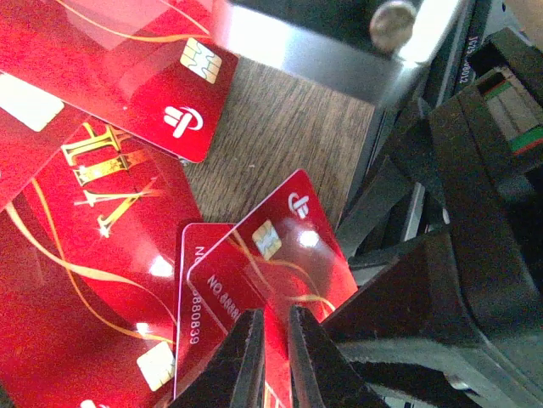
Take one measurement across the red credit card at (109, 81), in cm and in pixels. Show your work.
Actual size ~ 4.9 cm
Endpoints: (26, 81), (231, 81)
Apparent size = 231 - 26 = 205 px
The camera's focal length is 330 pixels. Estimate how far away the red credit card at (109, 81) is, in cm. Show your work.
Depth = focal length * actual size / apparent size = 330 * 4.9 / 205 = 7.9 cm
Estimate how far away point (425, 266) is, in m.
0.062
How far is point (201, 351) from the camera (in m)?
0.094
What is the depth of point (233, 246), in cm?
10.0
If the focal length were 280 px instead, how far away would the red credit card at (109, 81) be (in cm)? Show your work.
Depth = focal length * actual size / apparent size = 280 * 4.9 / 205 = 6.7 cm
